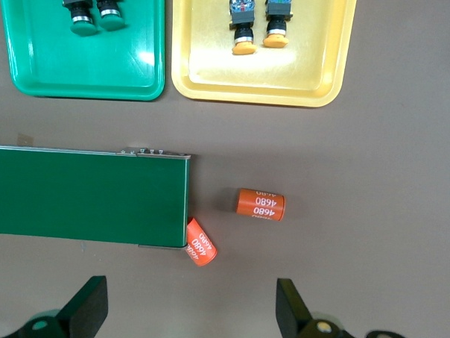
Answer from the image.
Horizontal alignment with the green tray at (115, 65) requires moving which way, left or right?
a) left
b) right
a
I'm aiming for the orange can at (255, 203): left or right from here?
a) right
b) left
a
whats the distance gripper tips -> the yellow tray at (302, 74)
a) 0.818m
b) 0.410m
b
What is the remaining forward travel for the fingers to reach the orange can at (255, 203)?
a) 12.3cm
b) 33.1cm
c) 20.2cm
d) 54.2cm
b
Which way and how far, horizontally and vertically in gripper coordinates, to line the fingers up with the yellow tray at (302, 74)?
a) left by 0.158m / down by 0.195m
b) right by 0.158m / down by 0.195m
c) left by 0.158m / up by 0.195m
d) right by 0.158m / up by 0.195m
d
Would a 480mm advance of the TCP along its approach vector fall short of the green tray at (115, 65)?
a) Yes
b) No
b
